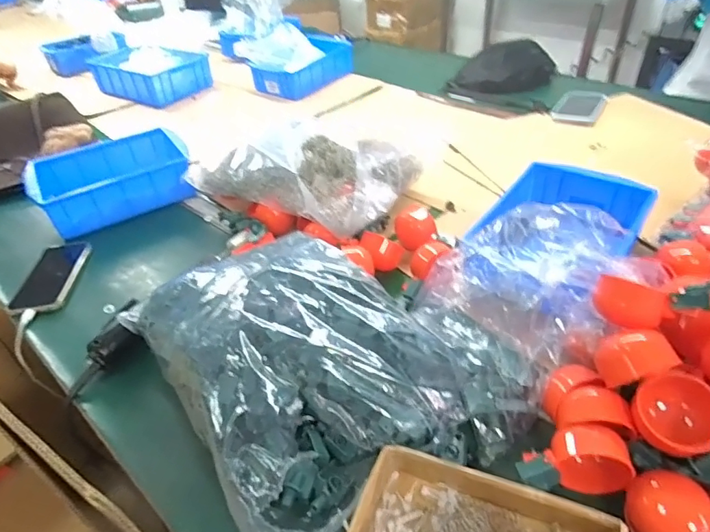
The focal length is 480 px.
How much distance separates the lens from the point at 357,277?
0.524m

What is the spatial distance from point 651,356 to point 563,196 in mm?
378

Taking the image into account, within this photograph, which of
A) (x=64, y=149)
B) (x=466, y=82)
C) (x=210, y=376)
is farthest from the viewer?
(x=466, y=82)

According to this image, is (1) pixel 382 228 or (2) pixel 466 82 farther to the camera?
(2) pixel 466 82

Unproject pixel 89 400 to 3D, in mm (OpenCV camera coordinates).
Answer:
(-301, 152, 542)

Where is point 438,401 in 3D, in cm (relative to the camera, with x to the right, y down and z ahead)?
(8.1, 13.2, 46.6)

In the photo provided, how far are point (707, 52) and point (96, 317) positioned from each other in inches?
54.38

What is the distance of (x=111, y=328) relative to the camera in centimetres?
56.5

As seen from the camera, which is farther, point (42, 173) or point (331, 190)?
point (42, 173)

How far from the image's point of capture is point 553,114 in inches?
39.48

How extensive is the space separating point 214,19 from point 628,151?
139.9 centimetres

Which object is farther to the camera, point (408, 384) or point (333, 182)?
point (333, 182)

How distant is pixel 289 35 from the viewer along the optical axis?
1.337 meters

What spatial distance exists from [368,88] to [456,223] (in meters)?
0.614

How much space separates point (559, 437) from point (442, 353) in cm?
12.9

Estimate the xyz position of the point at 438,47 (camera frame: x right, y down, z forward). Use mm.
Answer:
(441, -1148, 2518)

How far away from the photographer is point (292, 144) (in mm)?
757

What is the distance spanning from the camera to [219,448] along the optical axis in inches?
15.59

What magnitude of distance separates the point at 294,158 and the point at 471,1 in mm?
2196

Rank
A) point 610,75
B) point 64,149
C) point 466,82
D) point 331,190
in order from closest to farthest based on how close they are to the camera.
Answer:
point 331,190 → point 64,149 → point 466,82 → point 610,75

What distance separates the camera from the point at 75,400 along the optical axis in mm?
538

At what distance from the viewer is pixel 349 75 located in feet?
4.104

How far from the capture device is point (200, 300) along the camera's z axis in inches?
20.07
